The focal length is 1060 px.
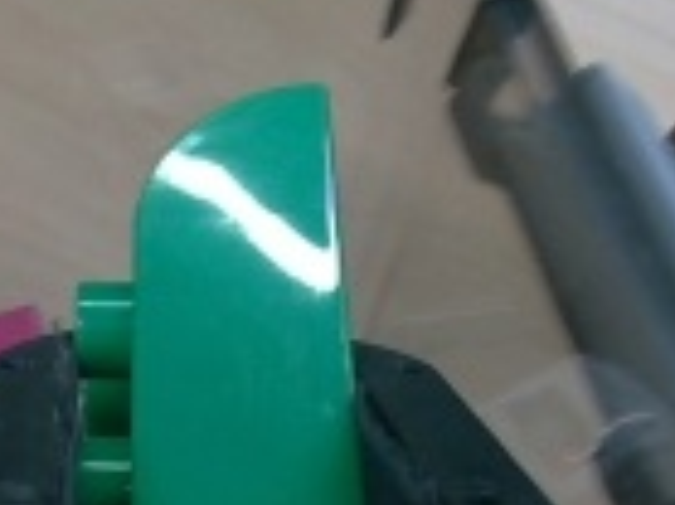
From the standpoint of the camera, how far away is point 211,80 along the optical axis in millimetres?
233

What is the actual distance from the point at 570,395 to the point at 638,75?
0.220 metres

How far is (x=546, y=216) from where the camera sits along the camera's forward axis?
0.189 metres

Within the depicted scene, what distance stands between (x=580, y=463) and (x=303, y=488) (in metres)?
0.102

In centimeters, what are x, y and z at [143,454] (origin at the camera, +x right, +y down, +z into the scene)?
(-1.7, 1.7, 8.8)

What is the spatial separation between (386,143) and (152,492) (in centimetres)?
15.7

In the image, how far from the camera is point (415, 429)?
3.47 inches

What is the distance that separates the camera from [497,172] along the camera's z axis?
0.663ft

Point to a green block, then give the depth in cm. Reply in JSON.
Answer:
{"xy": [245, 356], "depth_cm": 9.5}

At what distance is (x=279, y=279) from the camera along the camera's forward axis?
0.099 meters

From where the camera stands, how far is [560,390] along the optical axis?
0.614 feet

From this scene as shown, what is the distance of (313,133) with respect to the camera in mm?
112

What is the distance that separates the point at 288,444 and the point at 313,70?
152 mm

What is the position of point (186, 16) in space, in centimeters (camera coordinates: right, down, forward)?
(-3.1, -4.7, 21.4)

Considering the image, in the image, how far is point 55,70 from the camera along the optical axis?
0.218m
